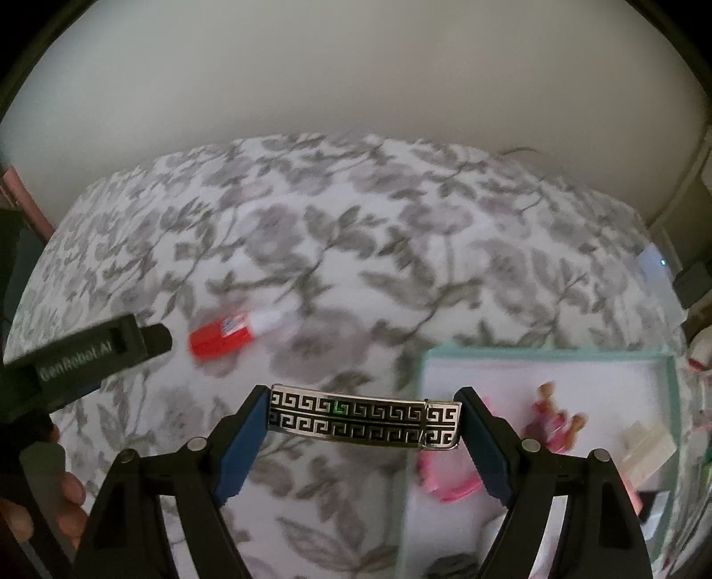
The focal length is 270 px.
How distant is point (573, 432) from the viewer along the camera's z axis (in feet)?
0.415

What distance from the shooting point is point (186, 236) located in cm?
25.2

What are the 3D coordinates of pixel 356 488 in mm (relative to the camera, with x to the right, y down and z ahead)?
(-3, 112, 150)

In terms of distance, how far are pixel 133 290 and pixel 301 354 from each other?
0.701 ft

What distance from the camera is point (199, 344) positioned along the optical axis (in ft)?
0.577

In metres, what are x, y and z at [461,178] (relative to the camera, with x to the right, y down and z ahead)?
(0.115, -0.155, 0.272)

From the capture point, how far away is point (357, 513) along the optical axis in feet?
0.466

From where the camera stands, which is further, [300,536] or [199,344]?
[199,344]

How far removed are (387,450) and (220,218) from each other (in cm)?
27.5

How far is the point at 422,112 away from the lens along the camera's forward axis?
0.994ft

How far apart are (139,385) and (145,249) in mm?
171

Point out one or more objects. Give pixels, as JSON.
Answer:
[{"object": "metal bracelet", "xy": [363, 417]}]

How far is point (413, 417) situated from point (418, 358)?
9.5 cm

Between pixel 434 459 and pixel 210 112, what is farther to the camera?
pixel 210 112

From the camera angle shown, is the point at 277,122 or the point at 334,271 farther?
the point at 277,122

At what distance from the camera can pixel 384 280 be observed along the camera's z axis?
214 mm

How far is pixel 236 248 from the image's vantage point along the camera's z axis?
0.237 m

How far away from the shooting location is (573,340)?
0.186 meters
